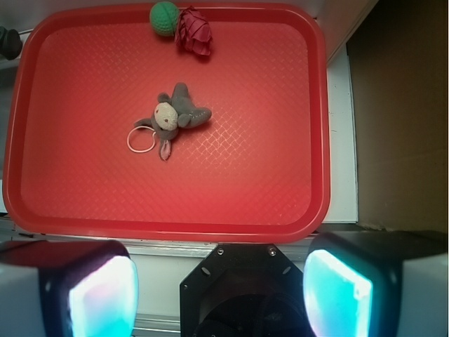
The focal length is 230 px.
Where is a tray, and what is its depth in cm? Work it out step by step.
Location: (281, 140)
Opposite edges: (166, 239), (168, 40)
Apparent size = √((168 − 166)² + (239 − 40)²) = 199 px
True size ≈ 25.7 cm
Distance from the camera = focal length × true size / apparent size = 230 × 25.7 / 199 = 29.7 cm
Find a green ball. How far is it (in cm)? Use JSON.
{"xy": [164, 17], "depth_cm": 28.2}
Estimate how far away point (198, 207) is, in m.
0.28
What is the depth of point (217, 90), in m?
0.29
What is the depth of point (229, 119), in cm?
29.2
